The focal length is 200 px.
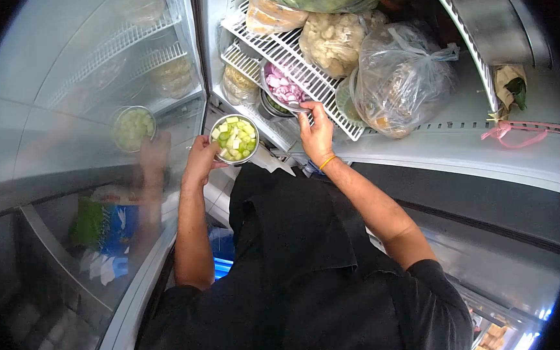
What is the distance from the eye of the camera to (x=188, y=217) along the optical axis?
0.379 metres

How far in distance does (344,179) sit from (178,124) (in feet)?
3.481

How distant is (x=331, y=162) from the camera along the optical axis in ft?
1.420

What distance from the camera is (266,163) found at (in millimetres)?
1342

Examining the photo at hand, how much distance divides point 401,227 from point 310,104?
0.324m

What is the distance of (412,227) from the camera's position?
0.327 m

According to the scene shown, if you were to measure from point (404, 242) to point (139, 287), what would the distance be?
0.465m

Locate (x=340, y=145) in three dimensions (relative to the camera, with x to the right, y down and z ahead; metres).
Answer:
(0.165, -0.081, 0.525)

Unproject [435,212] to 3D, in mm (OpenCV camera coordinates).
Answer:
(468, 107, 454)

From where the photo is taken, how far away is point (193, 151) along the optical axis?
425 mm

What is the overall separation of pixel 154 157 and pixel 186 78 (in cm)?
58.0

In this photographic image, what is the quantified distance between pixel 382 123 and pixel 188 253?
1.484 feet

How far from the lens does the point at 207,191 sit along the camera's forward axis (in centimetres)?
133.0

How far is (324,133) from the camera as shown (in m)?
0.424

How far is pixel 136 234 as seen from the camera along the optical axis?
0.699 meters

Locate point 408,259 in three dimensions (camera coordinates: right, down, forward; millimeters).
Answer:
(232, 149, 277)

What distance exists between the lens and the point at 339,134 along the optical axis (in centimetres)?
52.2
